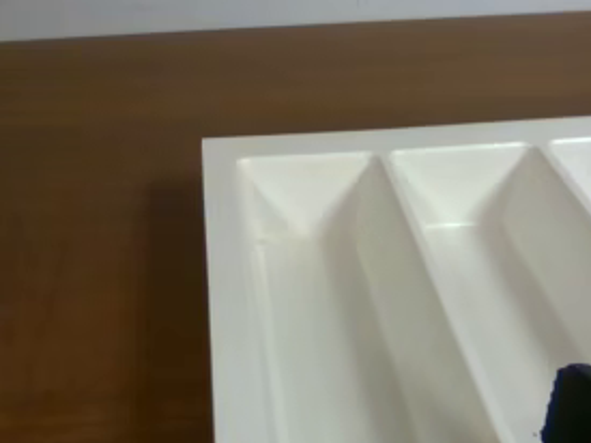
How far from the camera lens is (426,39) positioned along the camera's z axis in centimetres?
58.6

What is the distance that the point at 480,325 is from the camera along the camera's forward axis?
13.52 inches

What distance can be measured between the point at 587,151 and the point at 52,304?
0.947ft

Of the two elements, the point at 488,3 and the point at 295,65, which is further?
the point at 488,3

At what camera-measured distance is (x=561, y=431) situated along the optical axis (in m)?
0.099

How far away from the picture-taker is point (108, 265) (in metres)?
0.364

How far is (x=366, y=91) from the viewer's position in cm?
51.7

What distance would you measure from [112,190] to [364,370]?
0.187m

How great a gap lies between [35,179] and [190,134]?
10.6 cm

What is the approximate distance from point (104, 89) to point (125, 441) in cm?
30.6

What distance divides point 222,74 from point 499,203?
24.2cm

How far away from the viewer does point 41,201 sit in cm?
40.5

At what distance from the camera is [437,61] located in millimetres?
557

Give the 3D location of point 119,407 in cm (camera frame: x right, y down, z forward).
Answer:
(-7.5, 7.8, 29.7)

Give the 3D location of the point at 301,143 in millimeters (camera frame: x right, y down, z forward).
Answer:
(2, -42, 370)

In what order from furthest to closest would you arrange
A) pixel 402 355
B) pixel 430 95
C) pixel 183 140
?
pixel 430 95
pixel 183 140
pixel 402 355

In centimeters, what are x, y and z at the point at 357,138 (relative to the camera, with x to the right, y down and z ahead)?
(3.2, -4.4, 37.5)

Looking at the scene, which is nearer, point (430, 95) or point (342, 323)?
point (342, 323)

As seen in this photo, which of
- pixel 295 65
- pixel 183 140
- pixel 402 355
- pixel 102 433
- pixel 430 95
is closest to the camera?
pixel 102 433

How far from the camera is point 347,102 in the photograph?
502mm

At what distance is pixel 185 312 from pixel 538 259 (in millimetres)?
178

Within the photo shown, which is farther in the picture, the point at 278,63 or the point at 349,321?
the point at 278,63

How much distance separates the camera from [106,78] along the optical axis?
1.733 feet
